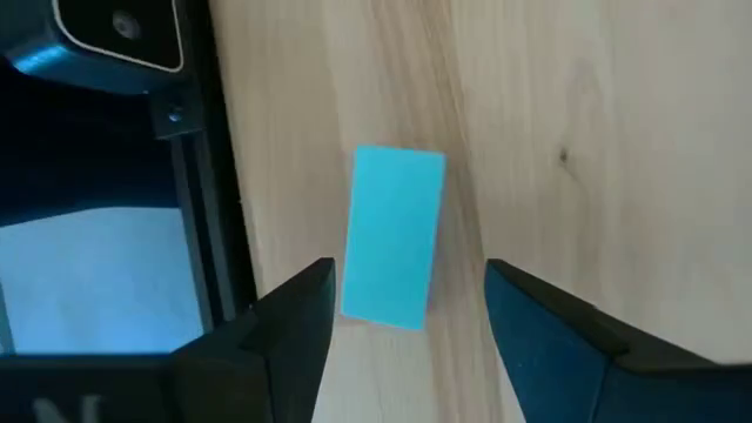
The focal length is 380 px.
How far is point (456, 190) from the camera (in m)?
0.14
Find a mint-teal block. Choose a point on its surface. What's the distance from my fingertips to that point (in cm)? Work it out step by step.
Where the fingertips would meet: at (409, 274), depth: about 10.9 cm
Mint-teal block: at (395, 235), depth: about 12.9 cm
Forward = object depth - fingertip depth = 12.9 - 10.9 = 2.0 cm
Right of the fingertips: about -0.3 cm
Down from the fingertips: about -1.0 cm
Straight-line distance = sqrt(forward^2 + right^2 + down^2) = sqrt(2.0^2 + (-0.3)^2 + (-1.0)^2) = 2.3 cm
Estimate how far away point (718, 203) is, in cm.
11.5
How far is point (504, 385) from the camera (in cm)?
13.7
